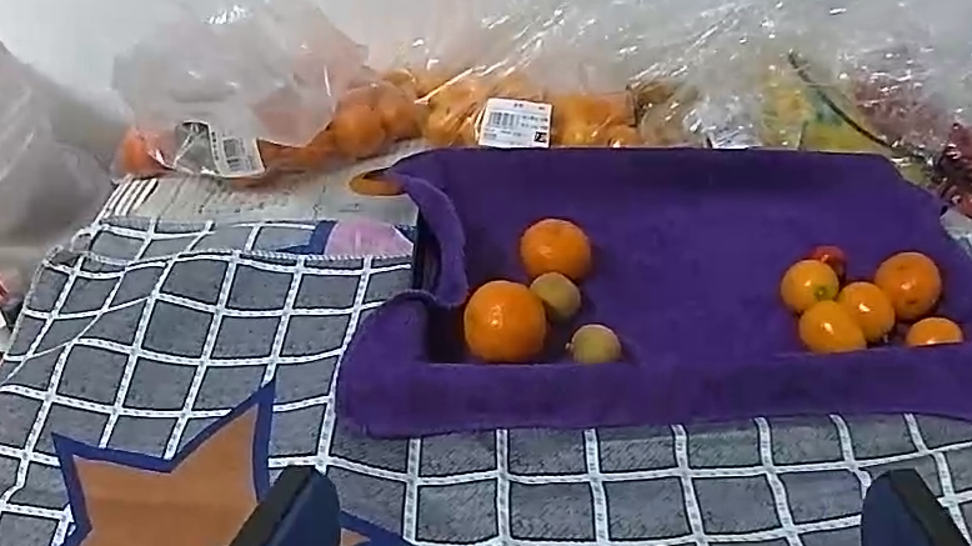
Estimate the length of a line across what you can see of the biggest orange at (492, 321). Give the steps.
Real span ≈ 4.1 cm
Endpoints: (464, 321), (546, 321)
Span in pixels = 546 - 464 = 82 px
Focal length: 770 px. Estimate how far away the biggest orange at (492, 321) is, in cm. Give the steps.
Depth = focal length × real span / span in pixels = 770 × 4.1 / 82 = 38.5 cm
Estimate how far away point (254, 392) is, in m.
0.364
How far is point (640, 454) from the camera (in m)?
0.354
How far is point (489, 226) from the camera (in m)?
0.486
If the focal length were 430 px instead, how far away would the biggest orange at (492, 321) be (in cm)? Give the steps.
Depth = focal length × real span / span in pixels = 430 × 4.1 / 82 = 21.5 cm
